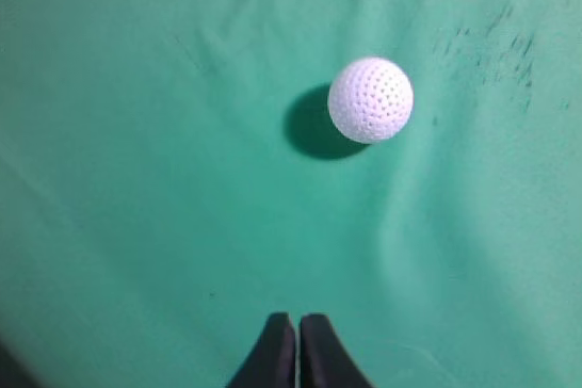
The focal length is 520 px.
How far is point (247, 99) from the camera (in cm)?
28.4
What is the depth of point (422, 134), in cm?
27.6
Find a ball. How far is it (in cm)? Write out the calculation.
Location: (372, 92)
Edge pixels: (340, 131), (401, 70)
Size in pixels = √((401 − 340)² + (131 − 70)²) = 86 px
Real size ≈ 4.0 cm
Depth = focal length × real size / size in pixels = 520 × 4.0 / 86 = 24.2 cm
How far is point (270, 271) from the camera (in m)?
0.27
